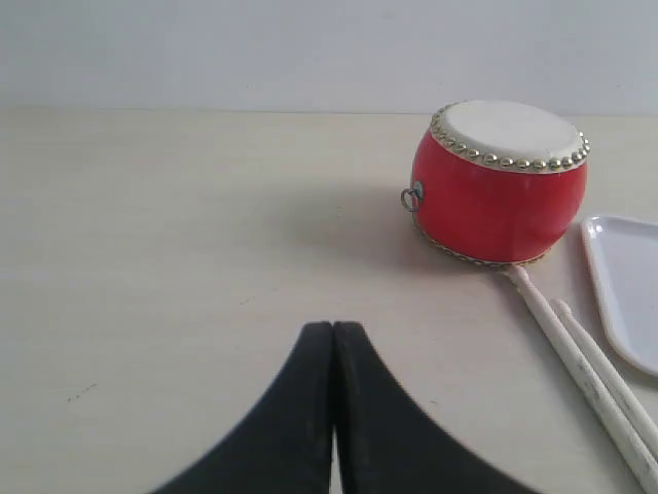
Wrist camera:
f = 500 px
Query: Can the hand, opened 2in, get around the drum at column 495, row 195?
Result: No.
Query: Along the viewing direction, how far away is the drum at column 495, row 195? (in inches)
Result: It's about 14.7in away.
